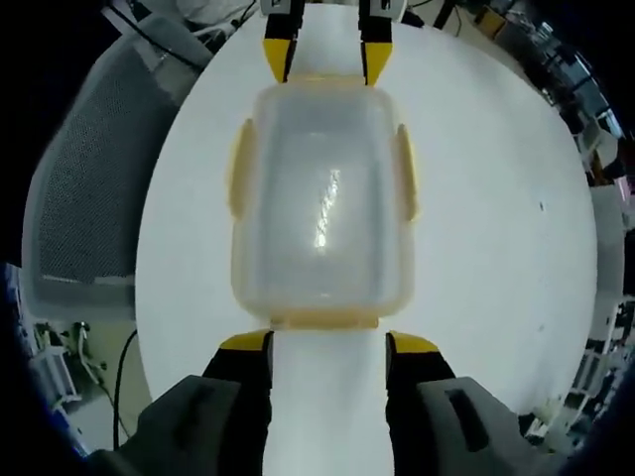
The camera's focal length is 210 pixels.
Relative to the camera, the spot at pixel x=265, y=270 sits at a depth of 18.1 cm.
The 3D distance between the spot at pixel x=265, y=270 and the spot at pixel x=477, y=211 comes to 24.1 cm.
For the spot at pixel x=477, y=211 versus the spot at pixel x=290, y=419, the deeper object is the spot at pixel x=477, y=211.
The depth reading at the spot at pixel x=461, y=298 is 18.6 cm.
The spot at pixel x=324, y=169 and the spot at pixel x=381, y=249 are 9.3 cm apart.
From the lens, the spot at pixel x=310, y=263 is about 18.4 cm away.
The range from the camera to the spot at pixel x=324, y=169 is 19.5 cm.
